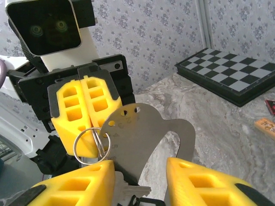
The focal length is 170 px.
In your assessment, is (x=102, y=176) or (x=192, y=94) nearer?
(x=102, y=176)

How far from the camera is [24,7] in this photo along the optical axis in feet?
0.363

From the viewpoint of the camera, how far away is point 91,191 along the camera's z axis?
0.061 metres

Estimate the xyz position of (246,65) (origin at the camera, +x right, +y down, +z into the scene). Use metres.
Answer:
(0.365, -0.126, 0.559)

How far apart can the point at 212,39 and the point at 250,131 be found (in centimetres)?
55.8

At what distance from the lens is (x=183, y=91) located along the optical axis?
0.654 metres

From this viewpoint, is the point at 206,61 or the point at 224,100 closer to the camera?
the point at 224,100

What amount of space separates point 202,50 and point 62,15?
30.02 inches

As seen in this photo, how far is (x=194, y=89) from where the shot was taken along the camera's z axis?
0.634 m

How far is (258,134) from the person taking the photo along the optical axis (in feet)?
1.311

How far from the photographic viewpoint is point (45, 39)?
131mm

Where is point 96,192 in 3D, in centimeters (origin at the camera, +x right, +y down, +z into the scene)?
(-1.6, 3.4, 6.2)

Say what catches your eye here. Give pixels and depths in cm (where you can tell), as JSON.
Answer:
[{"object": "flat steel tag", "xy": [141, 137], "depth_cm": 10.7}, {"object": "keyring", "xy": [98, 144]}]

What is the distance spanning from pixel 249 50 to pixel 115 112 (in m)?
0.743

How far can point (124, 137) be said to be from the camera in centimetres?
10.5

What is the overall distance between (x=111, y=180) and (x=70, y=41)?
0.114m

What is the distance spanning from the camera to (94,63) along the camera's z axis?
0.525 ft

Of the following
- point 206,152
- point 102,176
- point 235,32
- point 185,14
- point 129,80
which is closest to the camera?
point 102,176
